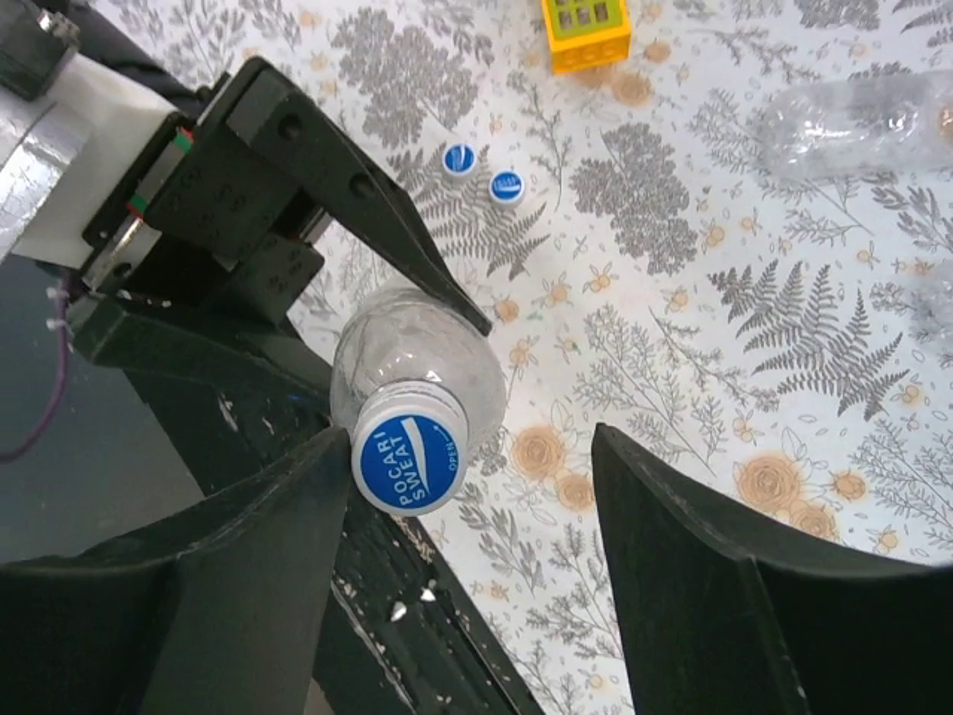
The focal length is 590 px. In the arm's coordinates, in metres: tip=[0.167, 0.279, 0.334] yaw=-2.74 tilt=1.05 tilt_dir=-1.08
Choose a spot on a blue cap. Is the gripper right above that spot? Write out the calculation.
Blue cap: pixel (508, 186)
Spot straight below the gripper: (471, 439)
Offset right in the picture ≈ -0.020 m (measured parallel to the ground, though from here the point appears right of the landing spot)
Offset up in the picture ≈ 0.216 m
Picture right, in the arm's axes = (cos(yaw), sin(yaw)) = (cos(-2.74), sin(-2.74)) = (-0.920, -0.391)
Picture up, in the arm's axes = (-sin(yaw), cos(yaw)) = (0.391, -0.920)
Move = offset right * picture right + offset up * picture up = -0.020 * (-0.920, -0.391) + 0.216 * (0.391, -0.920) = (0.103, -0.191) m
New position = tip + move = (0.167, 0.279) + (0.103, -0.191) = (0.270, 0.088) m
Length of the move = sqrt(0.103^2 + (-0.191)^2) = 0.217 m
Lined up (within 0.02 m)? 0.217 >= 0.02, so no
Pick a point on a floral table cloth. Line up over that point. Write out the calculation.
Floral table cloth: pixel (719, 312)
Spot straight below the gripper: (471, 439)
Offset right in the picture ≈ 0.141 m
Offset up in the picture ≈ 0.111 m
Picture right, in the arm's axes = (cos(yaw), sin(yaw)) = (cos(-2.74), sin(-2.74)) = (-0.920, -0.391)
Picture up, in the arm's axes = (-sin(yaw), cos(yaw)) = (0.391, -0.920)
Move = offset right * picture right + offset up * picture up = 0.141 * (-0.920, -0.391) + 0.111 * (0.391, -0.920) = (-0.086, -0.157) m
New position = tip + move = (0.167, 0.279) + (-0.086, -0.157) = (0.081, 0.122) m
Length of the move = sqrt((-0.086)^2 + (-0.157)^2) = 0.179 m
Lined up already (within 0.02 m)? 0.179 >= 0.02, so no
